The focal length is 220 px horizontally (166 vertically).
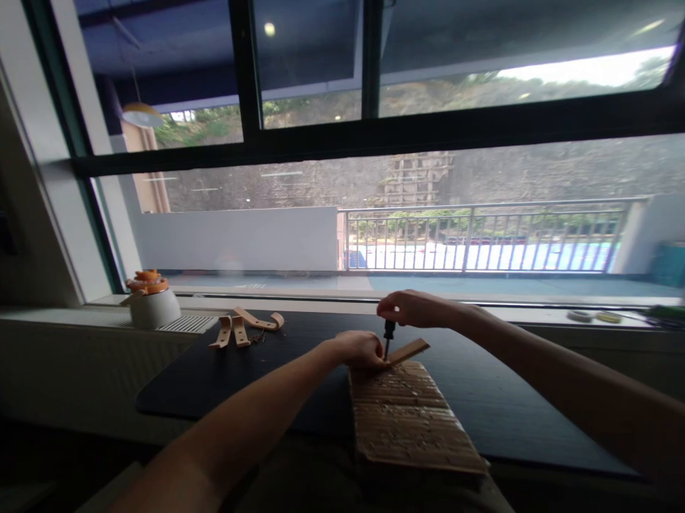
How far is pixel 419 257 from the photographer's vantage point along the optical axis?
10.883 ft

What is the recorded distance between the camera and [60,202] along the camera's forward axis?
59.4cm

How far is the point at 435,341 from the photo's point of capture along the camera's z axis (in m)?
0.539

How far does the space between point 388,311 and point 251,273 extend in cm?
87.6

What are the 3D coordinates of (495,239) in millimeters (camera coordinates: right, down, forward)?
(1960, -301, 3346)

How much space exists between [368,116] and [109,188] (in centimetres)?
103.5

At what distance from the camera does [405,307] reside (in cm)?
33.1

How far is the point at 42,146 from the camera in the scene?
1.749 feet

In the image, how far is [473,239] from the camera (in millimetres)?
3267

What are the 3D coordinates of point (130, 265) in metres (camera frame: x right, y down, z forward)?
(-0.964, 0.058, 0.859)

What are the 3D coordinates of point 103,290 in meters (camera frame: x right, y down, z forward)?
(-0.960, 0.183, 0.742)

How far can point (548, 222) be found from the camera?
345.9cm

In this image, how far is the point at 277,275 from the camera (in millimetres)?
1021

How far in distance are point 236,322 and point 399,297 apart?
1.454 feet

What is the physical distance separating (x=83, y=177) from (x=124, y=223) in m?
0.265

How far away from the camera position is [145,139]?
2.809m
